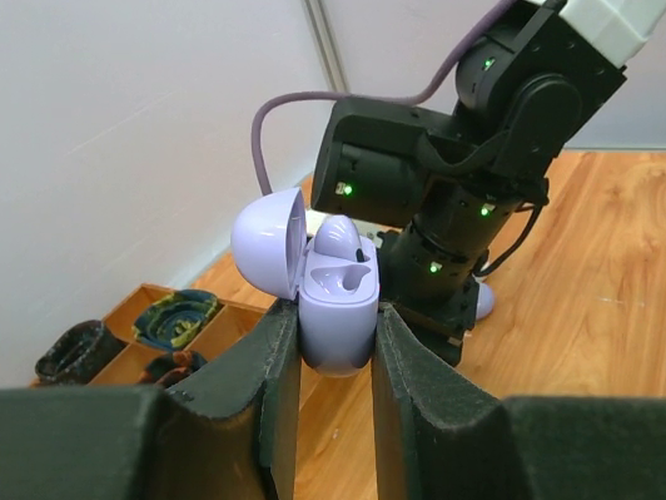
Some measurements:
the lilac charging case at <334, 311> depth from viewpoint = 4.5in
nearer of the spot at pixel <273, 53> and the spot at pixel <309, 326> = The spot at pixel <309, 326>
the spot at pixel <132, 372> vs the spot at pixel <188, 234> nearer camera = The spot at pixel <132, 372>
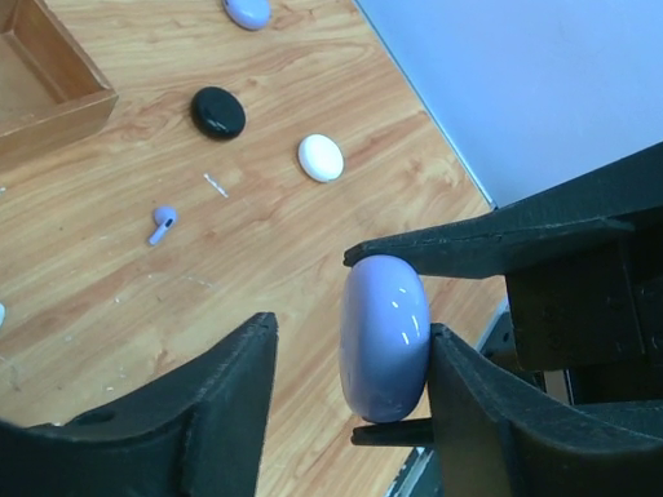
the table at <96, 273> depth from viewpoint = 13.5in
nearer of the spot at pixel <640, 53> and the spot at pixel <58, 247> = The spot at pixel <58, 247>
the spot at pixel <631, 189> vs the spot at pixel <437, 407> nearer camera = The spot at pixel <437, 407>
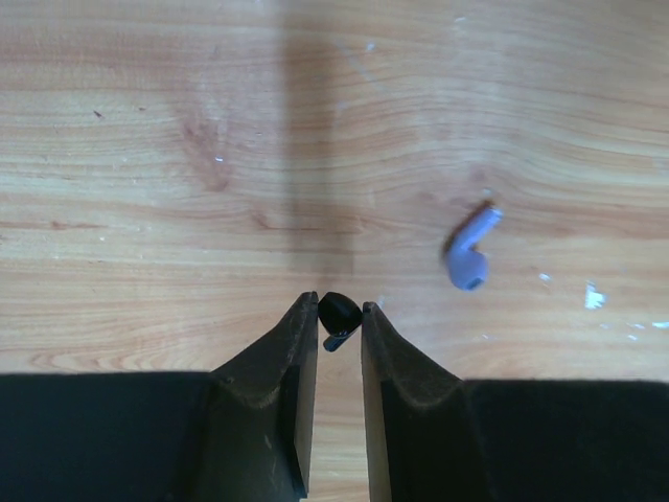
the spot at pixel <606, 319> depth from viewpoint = 7.2in
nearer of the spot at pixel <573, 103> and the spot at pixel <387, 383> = The spot at pixel <387, 383>
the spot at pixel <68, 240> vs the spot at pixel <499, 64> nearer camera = The spot at pixel <499, 64>
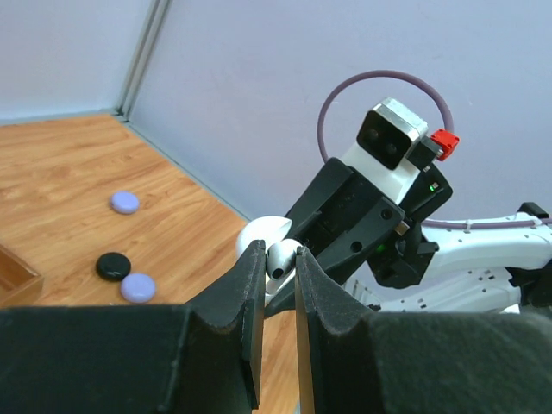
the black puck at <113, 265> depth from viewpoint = 19.6in
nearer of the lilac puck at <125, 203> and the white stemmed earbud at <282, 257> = The white stemmed earbud
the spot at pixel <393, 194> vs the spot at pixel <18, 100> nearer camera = The spot at pixel <393, 194>
